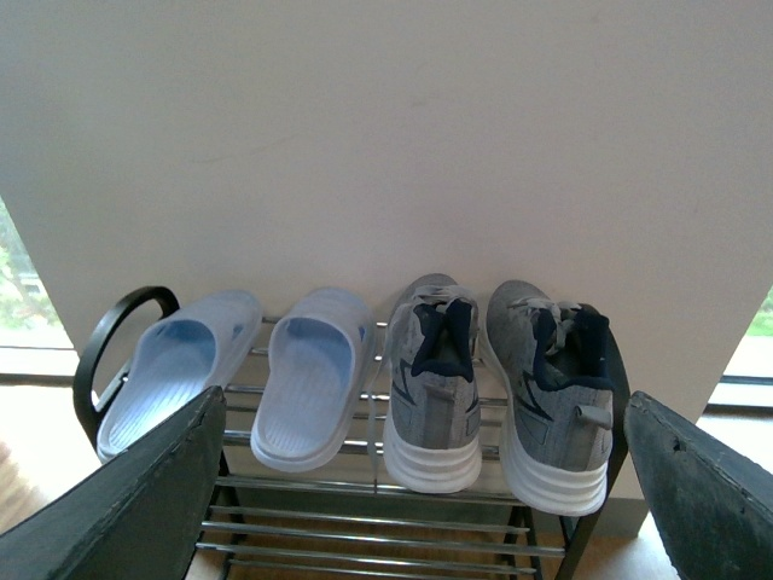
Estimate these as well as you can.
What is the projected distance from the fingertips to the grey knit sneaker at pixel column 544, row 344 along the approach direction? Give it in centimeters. roughly 23.5 cm
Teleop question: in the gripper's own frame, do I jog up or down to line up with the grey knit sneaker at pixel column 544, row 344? down
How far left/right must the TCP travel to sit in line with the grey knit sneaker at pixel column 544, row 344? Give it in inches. 4.6 in to the right
